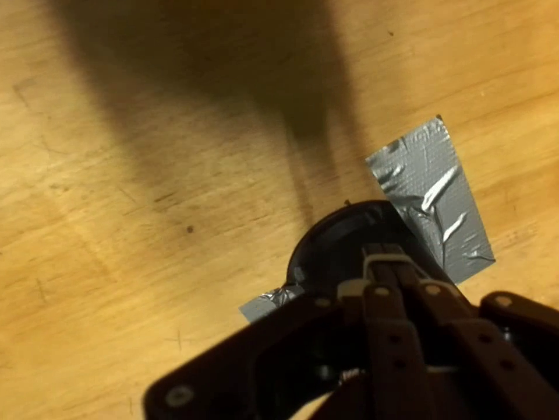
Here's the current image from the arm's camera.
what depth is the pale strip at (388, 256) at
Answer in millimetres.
151
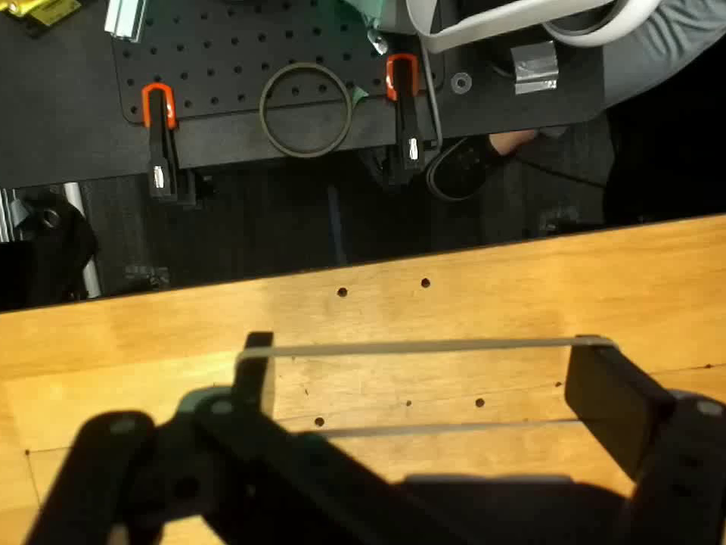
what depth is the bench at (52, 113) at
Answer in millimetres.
533
